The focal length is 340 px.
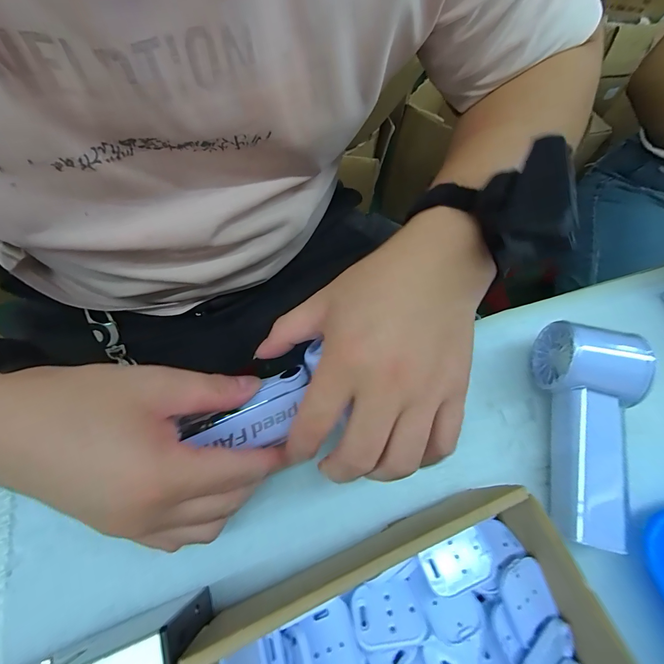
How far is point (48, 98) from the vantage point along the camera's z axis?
160mm

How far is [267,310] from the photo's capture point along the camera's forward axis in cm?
35.6

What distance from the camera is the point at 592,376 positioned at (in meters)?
0.24

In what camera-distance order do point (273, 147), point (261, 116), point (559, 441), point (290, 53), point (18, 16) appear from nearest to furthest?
point (18, 16) < point (290, 53) < point (261, 116) < point (273, 147) < point (559, 441)

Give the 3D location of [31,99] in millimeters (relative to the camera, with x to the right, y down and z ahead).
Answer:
(-144, -112, 157)

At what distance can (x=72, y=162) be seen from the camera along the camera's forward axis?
18.5 centimetres

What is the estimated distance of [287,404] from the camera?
8.68 inches

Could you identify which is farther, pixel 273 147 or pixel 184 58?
pixel 273 147

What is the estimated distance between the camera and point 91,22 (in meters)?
0.13

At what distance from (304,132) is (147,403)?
189 millimetres

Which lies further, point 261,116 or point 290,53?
point 261,116

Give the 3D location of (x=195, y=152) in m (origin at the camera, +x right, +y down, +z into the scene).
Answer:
(-0.086, -0.114, 0.209)

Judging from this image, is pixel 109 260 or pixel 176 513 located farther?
pixel 109 260

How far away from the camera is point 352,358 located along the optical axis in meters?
0.17

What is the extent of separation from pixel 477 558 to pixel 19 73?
33.5 centimetres

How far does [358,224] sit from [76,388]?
30.6 cm

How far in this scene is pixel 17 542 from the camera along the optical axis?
8.60 inches

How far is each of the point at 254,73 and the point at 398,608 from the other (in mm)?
300

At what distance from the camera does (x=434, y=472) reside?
0.824ft

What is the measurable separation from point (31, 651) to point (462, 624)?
0.779 feet

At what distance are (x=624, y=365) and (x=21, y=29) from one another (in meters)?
0.38

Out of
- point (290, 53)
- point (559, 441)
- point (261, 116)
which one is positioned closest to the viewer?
point (290, 53)

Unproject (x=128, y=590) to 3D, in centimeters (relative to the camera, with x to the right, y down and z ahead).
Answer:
(-12.4, 15.7, 21.2)
